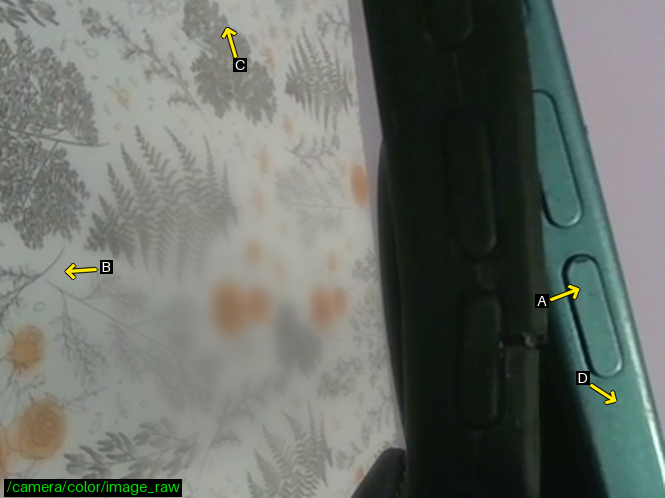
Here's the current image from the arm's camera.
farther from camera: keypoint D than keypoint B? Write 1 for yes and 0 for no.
0
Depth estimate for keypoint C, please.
Maybe 0.577 meters.
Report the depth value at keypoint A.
Around 0.067 meters.
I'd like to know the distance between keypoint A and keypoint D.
They're about 0.011 meters apart.
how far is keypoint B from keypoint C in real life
approx 0.255 meters
